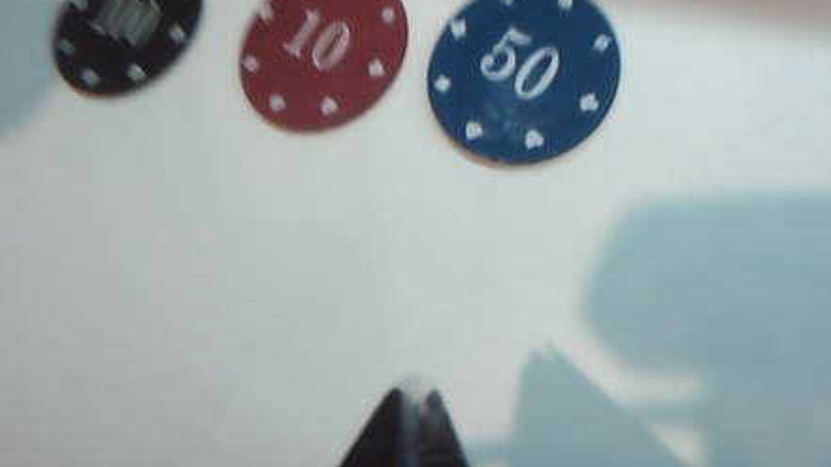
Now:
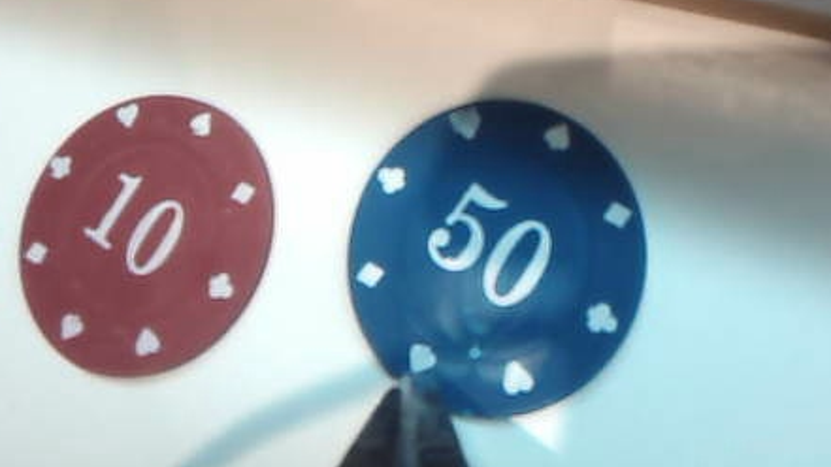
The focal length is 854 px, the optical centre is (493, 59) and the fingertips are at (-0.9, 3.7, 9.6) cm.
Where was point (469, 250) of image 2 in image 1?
[507, 67]
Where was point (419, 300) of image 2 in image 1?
[473, 97]
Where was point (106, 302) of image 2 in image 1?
[299, 86]
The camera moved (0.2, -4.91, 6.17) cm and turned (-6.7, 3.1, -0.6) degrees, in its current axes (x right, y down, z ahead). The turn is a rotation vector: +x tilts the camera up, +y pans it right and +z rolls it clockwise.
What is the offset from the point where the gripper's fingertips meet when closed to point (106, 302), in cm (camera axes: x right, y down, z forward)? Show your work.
In image 1: (299, 86)
Lens distortion: small
With the camera's turn undone = (299, 86) rotated by (6.7, -3.1, 0.6) degrees = (249, -17)
Shift in y = -17 − 302 = -319 px
Pixels from centre = -17 − 59 = -76 px
Depth = (focal length × move down − pixels from centre × move ahead) / shift = (854 × (-4.91) − (-76) × 6.17) / (-319) = (-4193.14 − (-468.92)) / (-319) = -3724.22 / (-319) = 11.7 cm
Right of the camera = (x − centre x) × depth / focal length = (106 − 493) × 11.7 / 854 = -5.3 cm
Down from the camera = (y − centre y) × depth / focal length = (302 − 59) × 11.7 / 854 = 3.3 cm
From the fingertips = (right, down, depth) − fingertips = (-5.3, 3.3, 11.7) − (-0.9, 3.7, 9.6) = (-4.4, -0.4, 2.1) cm
Between the fingers? no
